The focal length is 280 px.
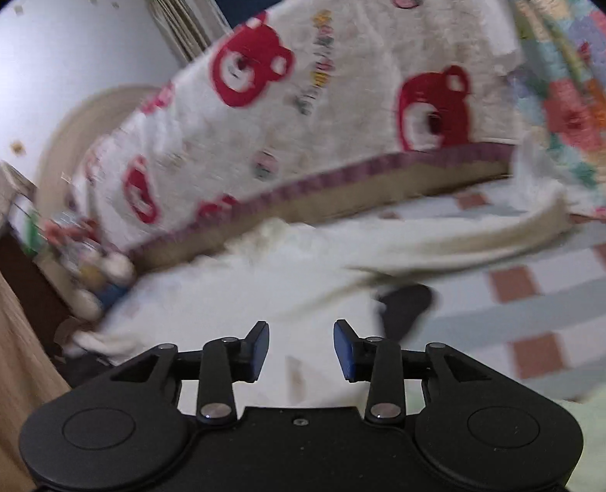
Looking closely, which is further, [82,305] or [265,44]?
[82,305]

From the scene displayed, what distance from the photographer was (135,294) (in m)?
0.960

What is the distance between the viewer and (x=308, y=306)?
0.474m

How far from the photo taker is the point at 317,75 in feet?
1.884

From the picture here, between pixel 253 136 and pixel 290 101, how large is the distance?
0.437 feet

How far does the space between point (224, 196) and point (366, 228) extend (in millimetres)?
429

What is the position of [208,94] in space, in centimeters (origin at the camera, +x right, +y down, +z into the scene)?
(-25.2, -41.2, 67.5)

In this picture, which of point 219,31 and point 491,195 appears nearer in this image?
point 491,195

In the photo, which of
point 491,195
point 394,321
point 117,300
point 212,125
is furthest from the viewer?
point 117,300

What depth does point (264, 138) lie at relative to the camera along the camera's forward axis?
0.688 m

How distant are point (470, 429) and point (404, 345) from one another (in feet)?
1.022

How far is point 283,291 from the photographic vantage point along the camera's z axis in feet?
1.701

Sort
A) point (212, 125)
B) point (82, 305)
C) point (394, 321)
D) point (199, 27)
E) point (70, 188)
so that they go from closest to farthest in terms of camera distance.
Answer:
point (394, 321) < point (212, 125) < point (82, 305) < point (70, 188) < point (199, 27)

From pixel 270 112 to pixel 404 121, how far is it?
315 mm

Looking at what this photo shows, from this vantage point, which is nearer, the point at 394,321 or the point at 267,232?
the point at 394,321

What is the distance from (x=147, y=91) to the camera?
5.576 ft

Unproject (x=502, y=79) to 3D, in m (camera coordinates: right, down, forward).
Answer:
(0.421, -0.362, 0.428)

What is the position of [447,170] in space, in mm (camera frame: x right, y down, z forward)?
(333, -180, 596)

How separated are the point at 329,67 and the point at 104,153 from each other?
955 mm

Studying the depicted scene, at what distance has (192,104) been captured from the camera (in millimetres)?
705

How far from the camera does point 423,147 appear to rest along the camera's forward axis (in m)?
0.547

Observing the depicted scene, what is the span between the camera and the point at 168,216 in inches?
34.74

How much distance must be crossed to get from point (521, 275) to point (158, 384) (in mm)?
429
